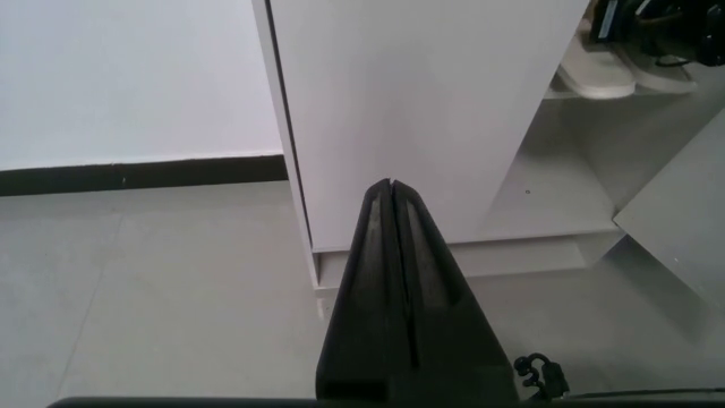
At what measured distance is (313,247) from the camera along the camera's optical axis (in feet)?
1.416

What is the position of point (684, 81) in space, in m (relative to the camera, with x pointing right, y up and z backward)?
(0.295, 0.116, -0.330)

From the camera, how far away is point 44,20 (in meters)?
0.431

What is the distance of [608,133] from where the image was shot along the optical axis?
476 millimetres

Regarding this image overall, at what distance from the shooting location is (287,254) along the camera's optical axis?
56.9cm

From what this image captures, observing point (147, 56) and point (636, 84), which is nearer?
point (636, 84)

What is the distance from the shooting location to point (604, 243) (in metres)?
0.509

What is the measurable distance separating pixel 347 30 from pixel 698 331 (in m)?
0.623

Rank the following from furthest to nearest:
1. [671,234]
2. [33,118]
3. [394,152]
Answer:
[33,118]
[671,234]
[394,152]

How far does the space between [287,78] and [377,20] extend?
7.3 centimetres

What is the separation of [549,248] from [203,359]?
524mm

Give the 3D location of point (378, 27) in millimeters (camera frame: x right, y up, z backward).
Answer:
(12, 117, -238)

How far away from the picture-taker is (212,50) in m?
0.469

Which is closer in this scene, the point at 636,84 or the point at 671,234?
the point at 636,84

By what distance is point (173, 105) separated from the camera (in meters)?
0.524

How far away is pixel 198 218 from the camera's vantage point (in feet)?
1.970

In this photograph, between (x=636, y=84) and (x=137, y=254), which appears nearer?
(x=636, y=84)

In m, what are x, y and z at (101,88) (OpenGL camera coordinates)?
(-0.351, 0.163, -0.497)

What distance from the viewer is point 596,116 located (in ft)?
1.629

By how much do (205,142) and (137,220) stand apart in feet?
0.570

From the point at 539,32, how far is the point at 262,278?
0.457 m

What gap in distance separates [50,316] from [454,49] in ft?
2.029

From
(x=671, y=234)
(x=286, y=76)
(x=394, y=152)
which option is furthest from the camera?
(x=671, y=234)
